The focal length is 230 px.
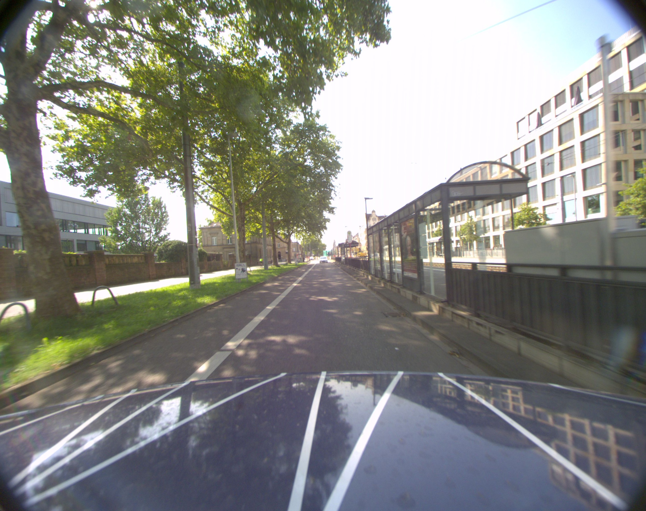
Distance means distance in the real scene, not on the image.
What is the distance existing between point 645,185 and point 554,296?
32.7 metres

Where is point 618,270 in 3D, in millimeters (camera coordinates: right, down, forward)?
(2611, 106, 2016)

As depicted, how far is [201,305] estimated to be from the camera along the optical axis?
7693mm

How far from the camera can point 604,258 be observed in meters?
2.08

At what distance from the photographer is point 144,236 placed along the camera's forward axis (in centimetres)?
3568

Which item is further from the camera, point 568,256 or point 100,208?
point 100,208

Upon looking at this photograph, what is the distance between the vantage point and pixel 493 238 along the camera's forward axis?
47275 mm

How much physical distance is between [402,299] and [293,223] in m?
31.1

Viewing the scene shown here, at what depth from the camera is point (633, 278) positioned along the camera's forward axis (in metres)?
1.90

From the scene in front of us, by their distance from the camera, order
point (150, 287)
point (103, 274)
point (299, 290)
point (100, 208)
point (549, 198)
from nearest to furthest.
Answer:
point (299, 290), point (150, 287), point (103, 274), point (549, 198), point (100, 208)

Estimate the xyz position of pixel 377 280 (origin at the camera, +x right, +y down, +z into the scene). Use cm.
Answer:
(259, 108, 1102)

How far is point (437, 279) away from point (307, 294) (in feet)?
18.2

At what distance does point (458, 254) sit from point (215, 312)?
3118 centimetres

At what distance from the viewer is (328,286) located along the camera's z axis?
39.3ft

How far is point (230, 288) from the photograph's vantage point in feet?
37.2

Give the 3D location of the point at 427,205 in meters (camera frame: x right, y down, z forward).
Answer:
(2.44, -1.24, 5.36)

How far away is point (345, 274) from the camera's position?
18.7 metres

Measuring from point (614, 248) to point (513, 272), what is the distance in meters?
1.09

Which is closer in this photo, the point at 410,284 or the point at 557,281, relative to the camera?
the point at 557,281

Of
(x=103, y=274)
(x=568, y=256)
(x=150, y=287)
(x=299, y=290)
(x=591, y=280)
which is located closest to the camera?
(x=591, y=280)

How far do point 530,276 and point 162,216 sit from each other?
146 ft

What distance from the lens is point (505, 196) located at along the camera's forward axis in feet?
15.3

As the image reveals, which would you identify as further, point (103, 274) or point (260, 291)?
point (103, 274)
